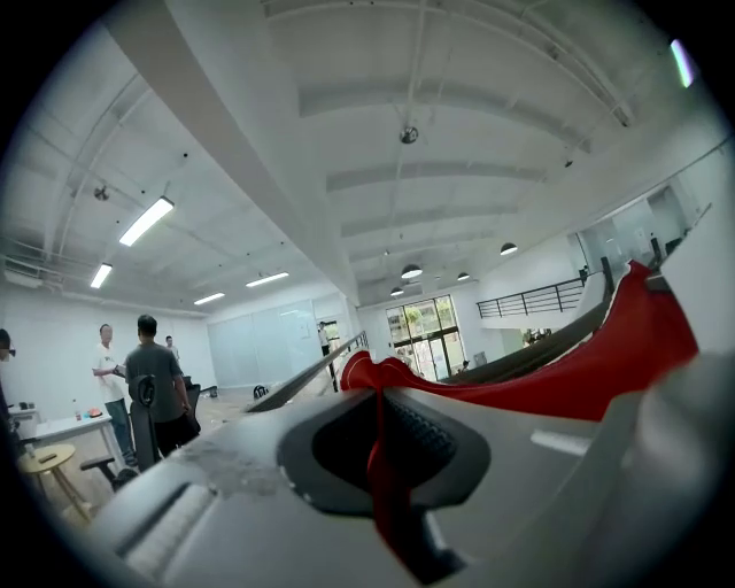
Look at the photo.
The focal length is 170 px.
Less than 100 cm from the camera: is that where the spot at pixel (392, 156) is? no
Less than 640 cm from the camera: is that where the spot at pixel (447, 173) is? yes
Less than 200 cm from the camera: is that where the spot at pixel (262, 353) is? no
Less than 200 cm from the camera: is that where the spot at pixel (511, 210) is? no
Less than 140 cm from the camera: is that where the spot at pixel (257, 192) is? yes
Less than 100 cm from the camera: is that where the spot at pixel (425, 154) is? no
